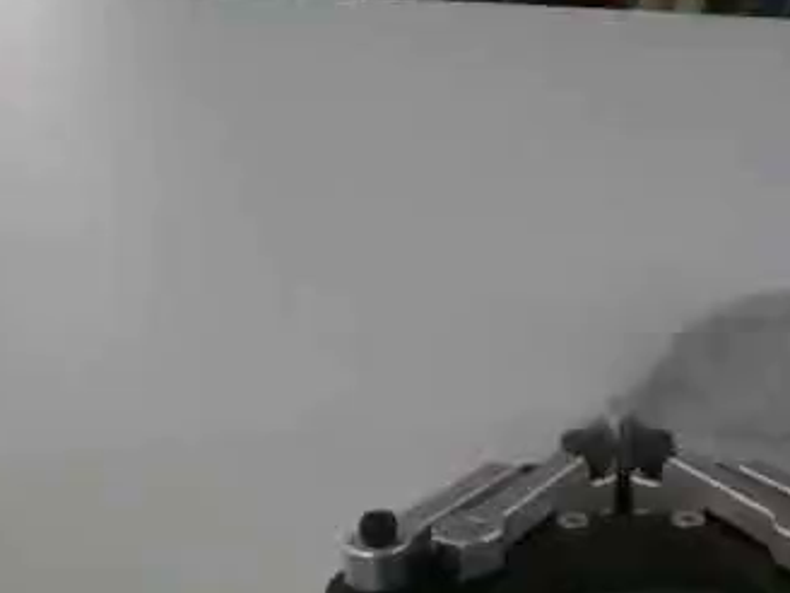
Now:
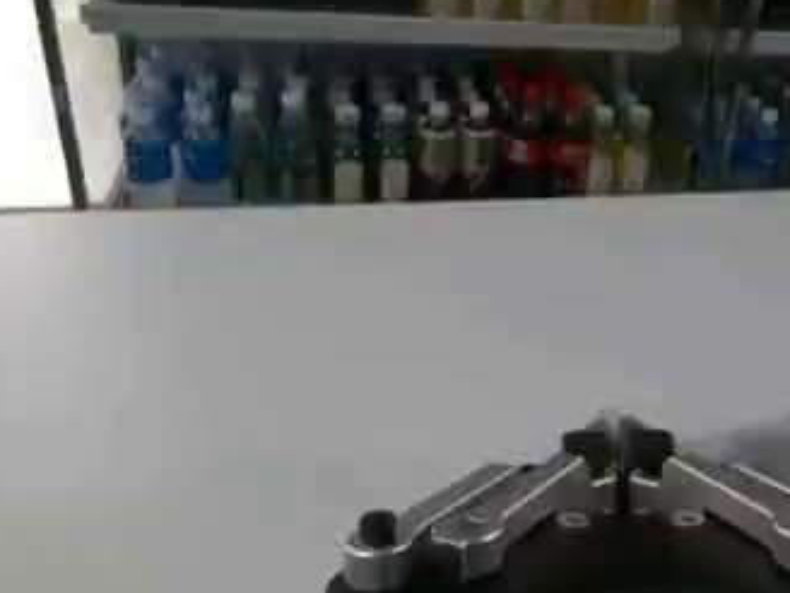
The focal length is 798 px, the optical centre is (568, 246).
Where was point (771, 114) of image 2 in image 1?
out of view
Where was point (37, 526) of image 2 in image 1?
[46, 362]
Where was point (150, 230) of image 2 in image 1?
[170, 11]
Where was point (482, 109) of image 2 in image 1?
out of view
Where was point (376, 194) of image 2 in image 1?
hidden
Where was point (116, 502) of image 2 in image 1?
[146, 338]
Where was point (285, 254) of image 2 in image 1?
[336, 51]
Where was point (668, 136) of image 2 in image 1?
out of view
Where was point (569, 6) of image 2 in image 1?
out of view
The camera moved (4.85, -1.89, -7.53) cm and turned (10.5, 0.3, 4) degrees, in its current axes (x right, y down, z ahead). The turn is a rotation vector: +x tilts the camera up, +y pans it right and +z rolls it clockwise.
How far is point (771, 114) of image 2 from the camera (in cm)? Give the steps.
Same point in image 1: out of view, so can't triangulate
Estimated depth: about 149.1 cm
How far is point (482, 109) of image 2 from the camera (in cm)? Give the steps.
Same point in image 1: out of view, so can't triangulate
Estimated depth: about 130.8 cm
